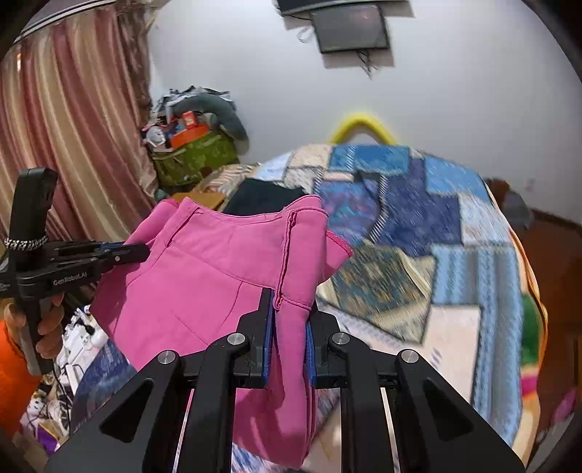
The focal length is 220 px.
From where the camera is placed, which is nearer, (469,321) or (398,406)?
(398,406)

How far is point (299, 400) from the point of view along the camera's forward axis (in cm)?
8.4

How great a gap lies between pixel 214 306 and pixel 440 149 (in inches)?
58.24

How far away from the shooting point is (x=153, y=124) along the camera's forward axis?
4.918ft

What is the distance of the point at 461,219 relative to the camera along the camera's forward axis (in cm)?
37.2

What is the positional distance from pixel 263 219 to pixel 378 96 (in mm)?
1318

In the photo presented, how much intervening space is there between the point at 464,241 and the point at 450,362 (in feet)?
0.811

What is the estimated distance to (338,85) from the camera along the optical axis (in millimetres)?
1085

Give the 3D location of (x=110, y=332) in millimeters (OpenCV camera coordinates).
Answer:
(-172, 90, 159)

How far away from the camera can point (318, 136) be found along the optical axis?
4.578ft

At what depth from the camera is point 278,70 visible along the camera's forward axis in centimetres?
115.0

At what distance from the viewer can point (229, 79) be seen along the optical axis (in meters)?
1.316

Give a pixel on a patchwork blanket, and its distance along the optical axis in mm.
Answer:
[455,226], 377 mm

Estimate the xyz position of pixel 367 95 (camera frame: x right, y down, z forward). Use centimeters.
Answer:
(48.7, -86.0, 105.3)

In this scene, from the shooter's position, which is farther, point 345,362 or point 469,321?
point 469,321

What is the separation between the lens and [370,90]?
102.0cm

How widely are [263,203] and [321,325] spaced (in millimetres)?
434

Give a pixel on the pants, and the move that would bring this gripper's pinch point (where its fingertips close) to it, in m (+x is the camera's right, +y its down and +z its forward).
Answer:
(218, 269), offset (-0.050, -0.016, 0.032)
